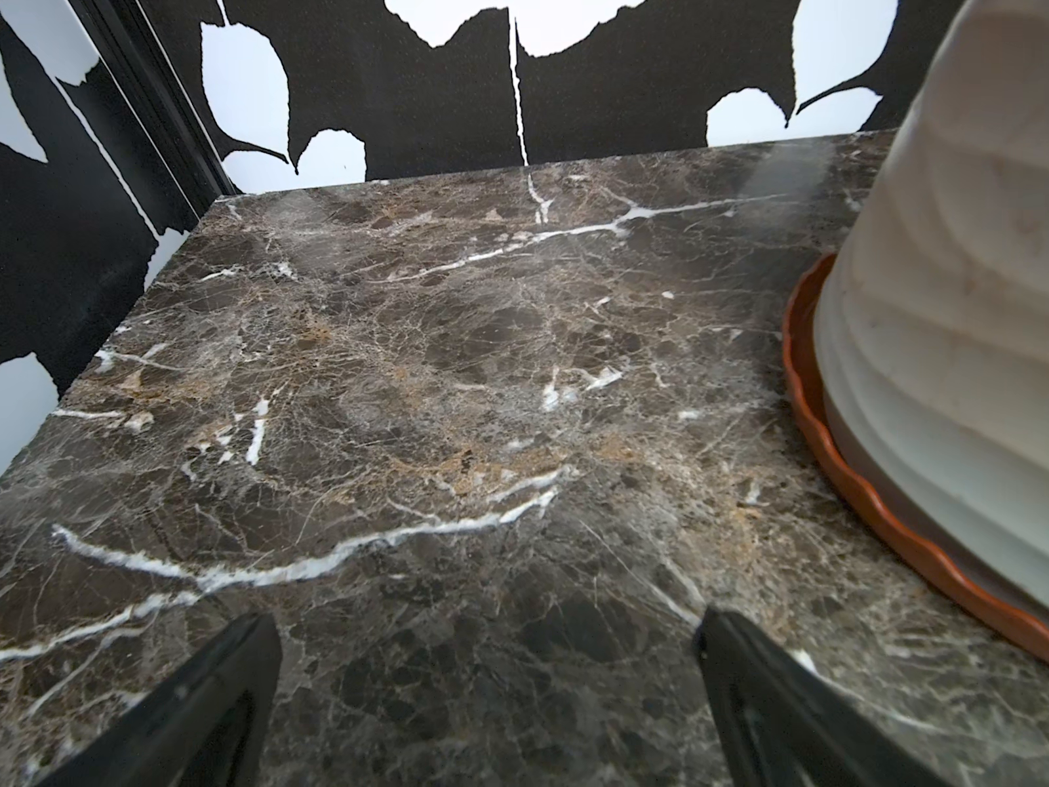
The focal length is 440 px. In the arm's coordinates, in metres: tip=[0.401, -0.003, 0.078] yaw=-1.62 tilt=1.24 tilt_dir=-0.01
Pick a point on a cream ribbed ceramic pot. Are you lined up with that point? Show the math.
Cream ribbed ceramic pot: at (972, 323)
Where the gripper would land, going straight down: (507, 698)
Offset right in the image ~ 0.132 m
Offset up in the image ~ 0.062 m
Image right, in the arm's axes = (cos(yaw), sin(yaw)) = (cos(-1.62), sin(-1.62)) = (-0.049, -0.999)
Image up, in the arm's axes = (-sin(yaw), cos(yaw)) = (0.999, -0.049)
Move = offset right * image right + offset up * image up = 0.132 * (-0.049, -0.999) + 0.062 * (0.999, -0.049) = (0.055, -0.135) m
Target = tip + move = (0.401, -0.003) + (0.055, -0.135) = (0.456, -0.138) m
Length of the move = sqrt(0.055**2 + (-0.135)**2) = 0.146 m
Lined up (within 0.02 m)? 0.146 >= 0.02, so no
